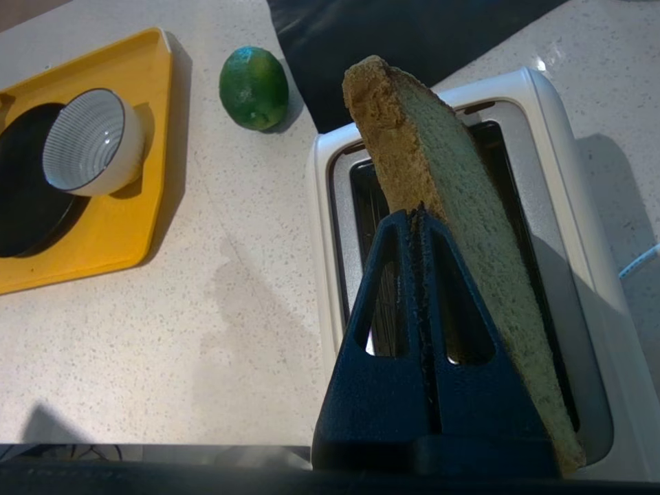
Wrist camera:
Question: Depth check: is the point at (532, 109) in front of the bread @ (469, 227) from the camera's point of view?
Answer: no

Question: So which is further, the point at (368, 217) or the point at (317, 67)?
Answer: The point at (317, 67) is more distant.

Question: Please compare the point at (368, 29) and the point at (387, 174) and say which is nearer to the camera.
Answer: Pretty sure it's the point at (387, 174).

